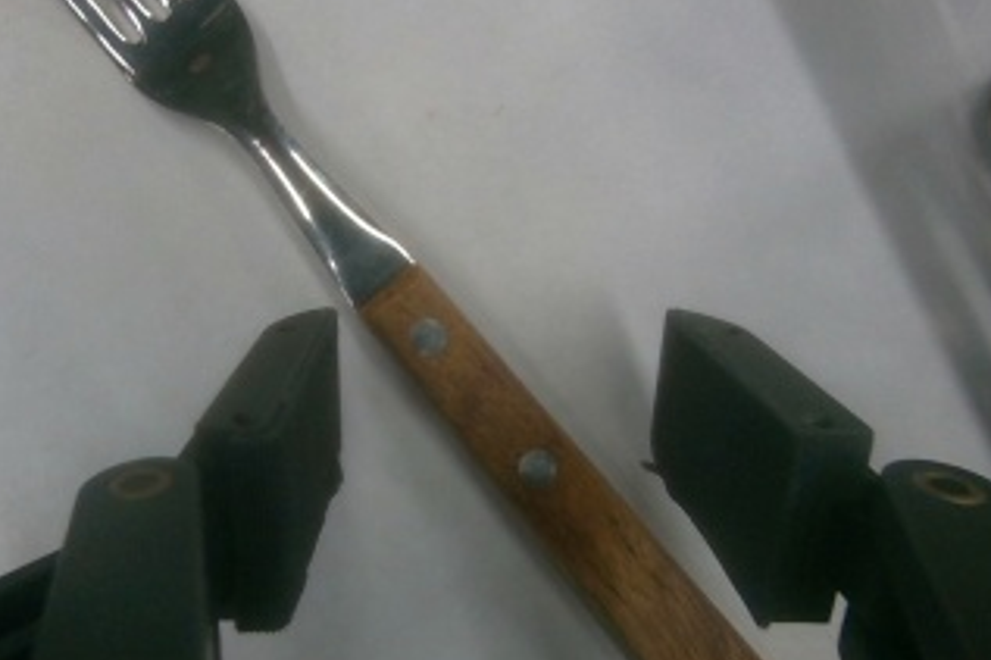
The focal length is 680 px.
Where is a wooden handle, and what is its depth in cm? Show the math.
Pixel: (683, 645)
Edge pixels: (533, 525), (595, 472)
Apparent span = √((595 - 533)² + (525 - 472)²) = 82 px
Actual span ≈ 1.3 cm
Depth = focal length × actual span / apparent span = 680 × 1.3 / 82 = 10.8 cm
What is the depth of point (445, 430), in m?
0.120
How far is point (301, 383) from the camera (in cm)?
7.7
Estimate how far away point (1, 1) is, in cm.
12.5
